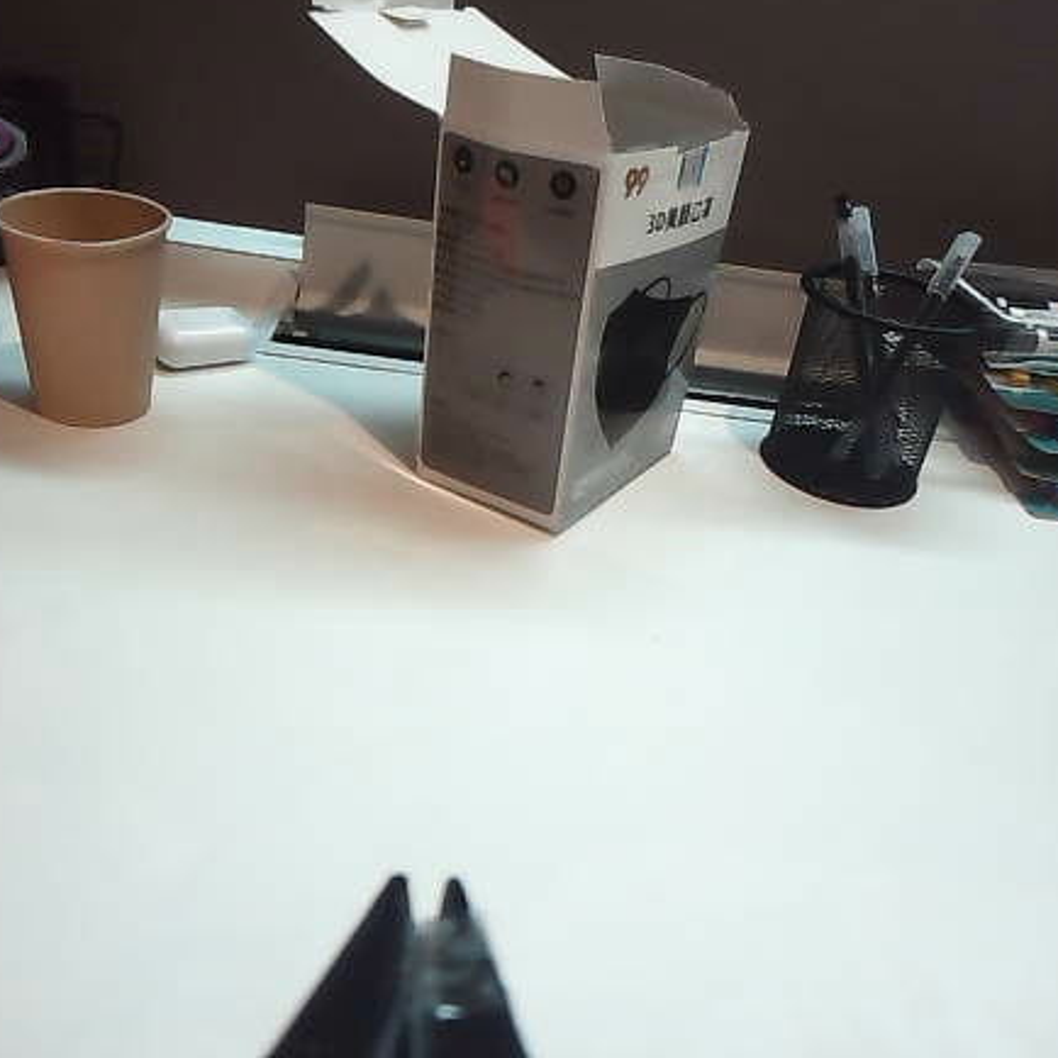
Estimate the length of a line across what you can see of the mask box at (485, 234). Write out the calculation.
True size ≈ 21.2 cm
Opposite edges: (426, 477), (531, 51)
Size in pixels = sqrt((531 - 426)^2 + (477 - 51)^2) = 439 px
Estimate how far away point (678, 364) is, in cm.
54.0
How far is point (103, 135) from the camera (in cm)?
70.6
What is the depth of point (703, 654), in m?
0.434
